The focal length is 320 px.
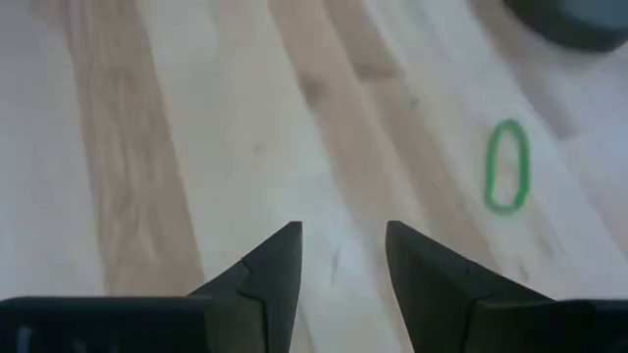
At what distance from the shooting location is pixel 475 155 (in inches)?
8.87

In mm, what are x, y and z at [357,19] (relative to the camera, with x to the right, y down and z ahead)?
(33, -128, 253)

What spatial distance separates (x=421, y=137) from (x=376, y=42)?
3.38 inches

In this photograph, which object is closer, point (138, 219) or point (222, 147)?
point (138, 219)

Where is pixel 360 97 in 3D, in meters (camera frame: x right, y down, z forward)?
(0.032, -0.058, 0.226)

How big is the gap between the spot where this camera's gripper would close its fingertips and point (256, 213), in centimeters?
8.7

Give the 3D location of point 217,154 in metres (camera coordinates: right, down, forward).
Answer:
(-0.060, -0.015, 0.192)

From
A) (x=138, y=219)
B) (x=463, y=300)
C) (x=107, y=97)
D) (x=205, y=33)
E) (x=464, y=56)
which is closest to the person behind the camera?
(x=463, y=300)

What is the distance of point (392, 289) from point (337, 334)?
4.0 centimetres

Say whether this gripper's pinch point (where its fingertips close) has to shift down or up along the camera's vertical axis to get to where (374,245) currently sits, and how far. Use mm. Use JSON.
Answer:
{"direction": "down", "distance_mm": 21}

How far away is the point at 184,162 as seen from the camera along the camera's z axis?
0.614 ft

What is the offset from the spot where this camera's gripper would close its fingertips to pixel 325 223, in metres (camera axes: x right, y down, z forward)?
(-0.005, 0.008, 0.079)

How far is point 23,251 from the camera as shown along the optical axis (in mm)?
157

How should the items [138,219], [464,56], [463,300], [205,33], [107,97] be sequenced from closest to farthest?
[463,300]
[138,219]
[107,97]
[205,33]
[464,56]

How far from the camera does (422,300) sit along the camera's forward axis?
3.09 inches

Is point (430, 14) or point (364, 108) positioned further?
point (430, 14)

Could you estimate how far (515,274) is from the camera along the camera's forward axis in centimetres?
19.8

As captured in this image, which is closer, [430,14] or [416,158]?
[416,158]

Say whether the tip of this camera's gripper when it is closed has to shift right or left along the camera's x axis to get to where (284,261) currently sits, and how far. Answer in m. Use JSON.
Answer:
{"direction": "left", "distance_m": 0.018}

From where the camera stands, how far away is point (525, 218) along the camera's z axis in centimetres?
21.4

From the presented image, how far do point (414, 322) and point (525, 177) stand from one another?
192 millimetres

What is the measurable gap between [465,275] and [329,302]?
11.8 centimetres

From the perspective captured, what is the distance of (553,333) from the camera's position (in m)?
0.041

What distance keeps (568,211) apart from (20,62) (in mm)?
372

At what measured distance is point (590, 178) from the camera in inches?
9.29

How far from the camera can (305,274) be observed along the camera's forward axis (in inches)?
6.94
